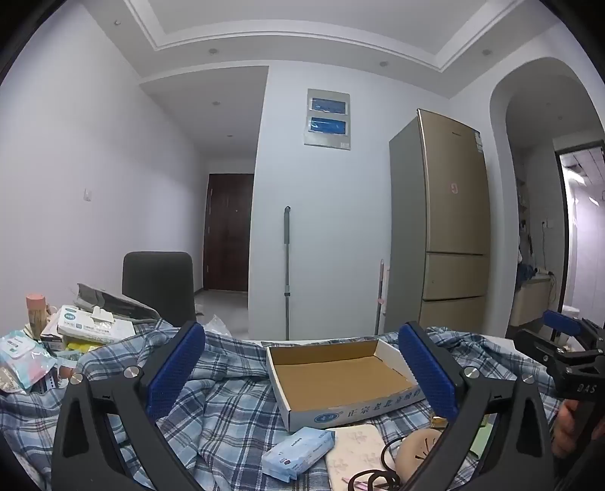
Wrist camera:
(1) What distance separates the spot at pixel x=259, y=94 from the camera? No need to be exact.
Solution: about 189 cm
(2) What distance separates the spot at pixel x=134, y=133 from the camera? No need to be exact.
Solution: about 154 cm
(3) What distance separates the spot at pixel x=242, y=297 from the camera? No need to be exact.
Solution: about 387 cm
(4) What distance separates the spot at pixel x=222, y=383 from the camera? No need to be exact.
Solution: about 31 cm
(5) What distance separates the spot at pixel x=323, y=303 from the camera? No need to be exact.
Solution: about 151 cm
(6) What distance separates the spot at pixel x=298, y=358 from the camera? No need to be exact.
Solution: about 41 cm
